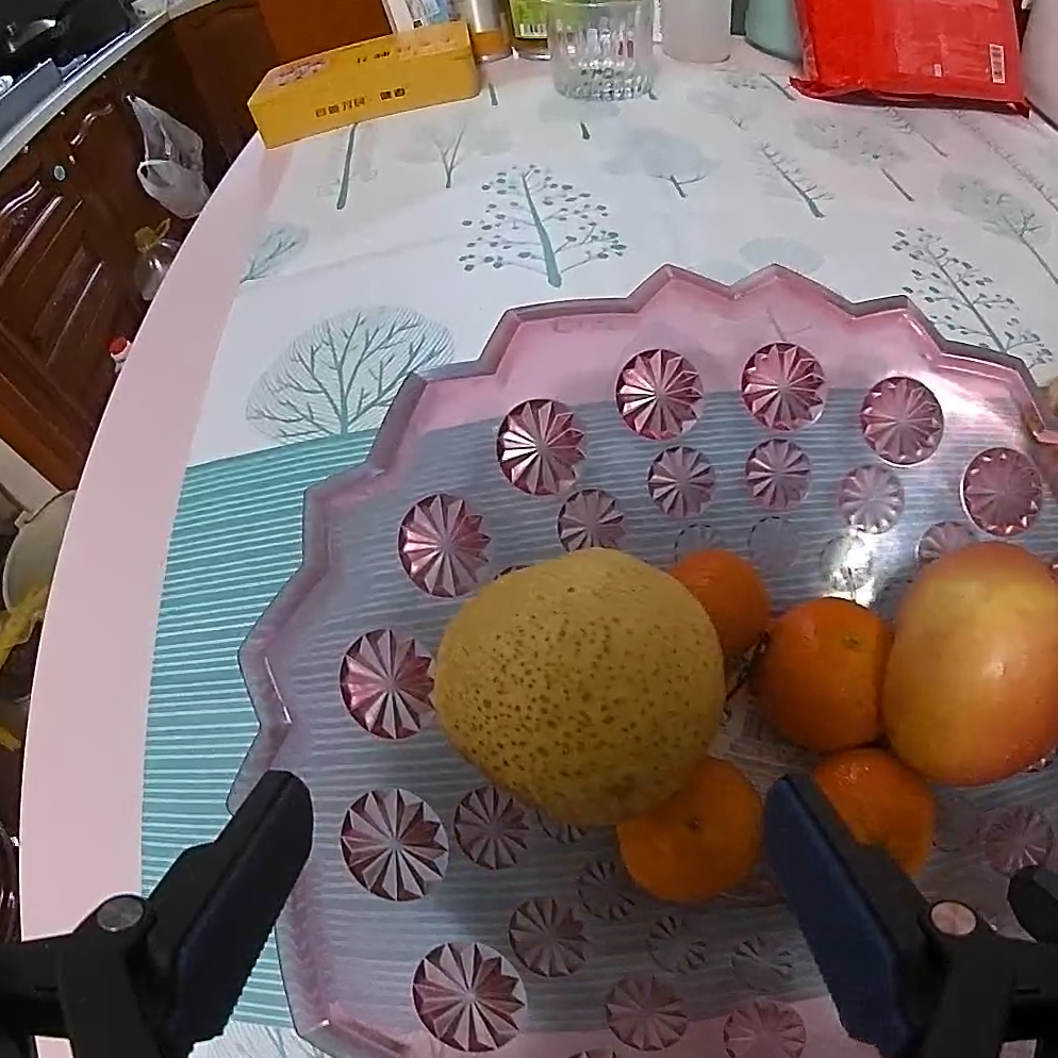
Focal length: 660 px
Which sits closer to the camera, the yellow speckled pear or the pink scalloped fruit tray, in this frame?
The yellow speckled pear.
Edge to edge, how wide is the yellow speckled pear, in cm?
About 6.2 cm.
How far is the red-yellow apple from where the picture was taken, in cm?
About 12.6 cm.
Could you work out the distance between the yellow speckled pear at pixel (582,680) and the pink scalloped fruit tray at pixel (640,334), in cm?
About 12.6 cm.
